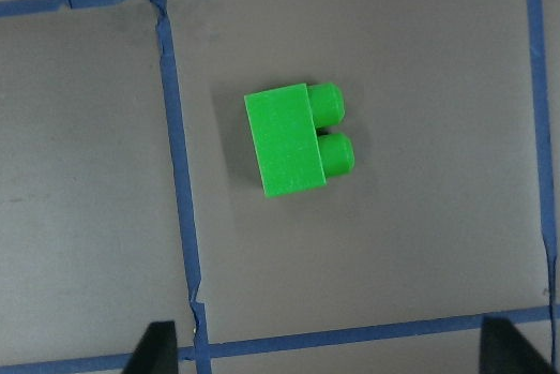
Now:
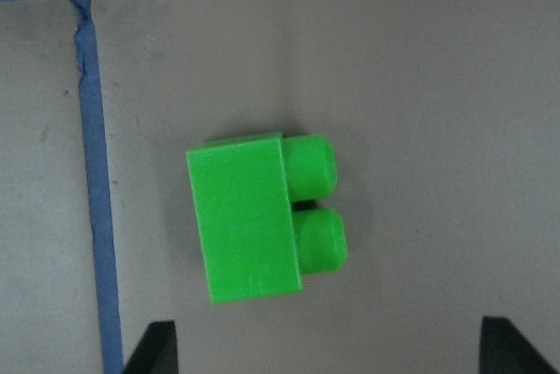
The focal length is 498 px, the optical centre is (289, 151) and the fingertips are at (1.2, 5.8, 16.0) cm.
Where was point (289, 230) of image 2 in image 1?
[315, 144]
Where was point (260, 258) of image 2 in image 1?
[297, 164]
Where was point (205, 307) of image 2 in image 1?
[255, 211]
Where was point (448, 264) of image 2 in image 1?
[423, 170]
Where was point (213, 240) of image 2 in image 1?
[265, 152]
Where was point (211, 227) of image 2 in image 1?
[263, 144]
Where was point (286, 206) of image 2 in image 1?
[312, 128]
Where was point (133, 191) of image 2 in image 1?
[200, 133]
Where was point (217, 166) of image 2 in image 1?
[265, 103]
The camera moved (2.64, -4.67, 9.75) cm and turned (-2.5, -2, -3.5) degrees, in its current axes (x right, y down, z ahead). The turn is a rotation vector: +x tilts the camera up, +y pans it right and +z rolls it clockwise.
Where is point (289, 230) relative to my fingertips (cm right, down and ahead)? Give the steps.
Match in image 1: (315, 144)
Lens distortion: small
Without the rotation = (315, 144) rotated by (2.5, 2, 3.5) degrees = (334, 124)
Disparity in y = 124 - 230 = -106 px
Pixels from centre = 124 - 151 = -27 px
Depth = (focal length * move down - pixels from centre * move ahead) / disparity = (498 * (-4.67) - (-27) * 9.75) / (-106) = (-2325.66 - (-263.25)) / (-106) = -2062.41 / (-106) = 19.5 cm
Right of the camera = (x - centre x) * depth / focal length = (289 - 289) * 19.5 / 498 = 0.0 cm
Down from the camera = (y - centre y) * depth / focal length = (230 - 151) * 19.5 / 498 = 3.1 cm
Offset = (right, down, depth) - fingertips = (0.0, 3.1, 19.5) - (1.2, 5.8, 16.0) = (-1.2, -2.7, 3.5) cm
Between the fingers? no
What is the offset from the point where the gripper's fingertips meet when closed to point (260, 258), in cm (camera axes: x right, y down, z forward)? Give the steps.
Match in image 1: (297, 164)
Lens distortion: small
Without the rotation = (297, 164) rotated by (2.5, 2, 3.5) degrees = (314, 143)
Disparity in y = 143 - 258 = -115 px
Pixels from centre = 143 - 151 = -8 px
Depth = (focal length * move down - pixels from centre * move ahead) / disparity = (498 * (-4.67) - (-8) * 9.75) / (-115) = (-2325.66 - (-78)) / (-115) = -2247.66 / (-115) = 19.5 cm
Right of the camera = (x - centre x) * depth / focal length = (260 - 289) * 19.5 / 498 = -1.1 cm
Down from the camera = (y - centre y) * depth / focal length = (258 - 151) * 19.5 / 498 = 4.2 cm
Offset = (right, down, depth) - fingertips = (-1.1, 4.2, 19.5) - (1.2, 5.8, 16.0) = (-2.3, -1.6, 3.5) cm
Between the fingers? no
